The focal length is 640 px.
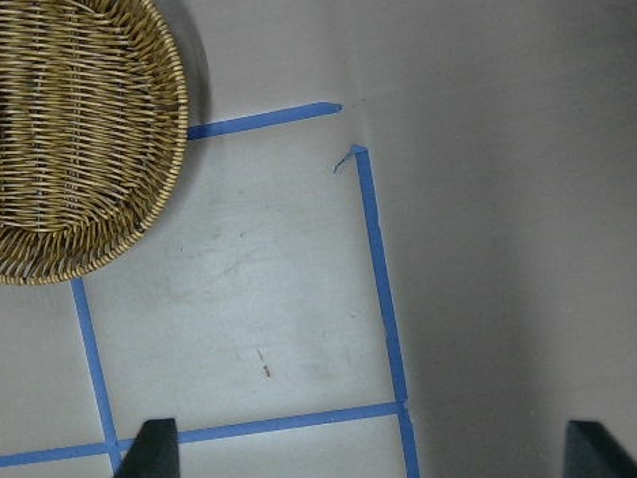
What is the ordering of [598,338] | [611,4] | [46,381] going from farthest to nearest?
[46,381] → [598,338] → [611,4]

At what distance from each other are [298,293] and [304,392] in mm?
82

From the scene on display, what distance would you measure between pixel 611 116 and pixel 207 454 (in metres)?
0.408

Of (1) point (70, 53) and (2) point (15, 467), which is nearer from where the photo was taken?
(1) point (70, 53)

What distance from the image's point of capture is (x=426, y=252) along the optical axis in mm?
484

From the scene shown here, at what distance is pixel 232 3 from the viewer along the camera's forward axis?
459mm

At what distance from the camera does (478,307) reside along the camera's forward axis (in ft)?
1.607

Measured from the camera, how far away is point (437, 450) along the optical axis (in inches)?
20.18

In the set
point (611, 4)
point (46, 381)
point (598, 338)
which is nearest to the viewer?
point (611, 4)

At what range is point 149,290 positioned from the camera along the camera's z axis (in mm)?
503

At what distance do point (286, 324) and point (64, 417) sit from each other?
0.667 ft

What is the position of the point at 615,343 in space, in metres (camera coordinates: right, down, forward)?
(0.228, 0.080, 0.489)

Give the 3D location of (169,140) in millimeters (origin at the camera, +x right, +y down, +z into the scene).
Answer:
(-107, -71, 457)

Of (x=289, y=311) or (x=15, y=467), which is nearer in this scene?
(x=289, y=311)

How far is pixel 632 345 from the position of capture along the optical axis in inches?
19.24

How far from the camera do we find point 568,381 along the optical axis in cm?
49.7

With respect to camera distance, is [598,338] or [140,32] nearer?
[140,32]

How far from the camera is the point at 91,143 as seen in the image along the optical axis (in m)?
0.479

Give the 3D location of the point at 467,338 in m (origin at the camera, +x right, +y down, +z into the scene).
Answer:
(0.115, 0.077, 0.495)

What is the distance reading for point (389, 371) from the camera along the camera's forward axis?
503 mm

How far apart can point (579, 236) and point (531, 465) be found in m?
0.187

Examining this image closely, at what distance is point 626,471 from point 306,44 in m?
0.394

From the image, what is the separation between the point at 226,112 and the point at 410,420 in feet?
0.920
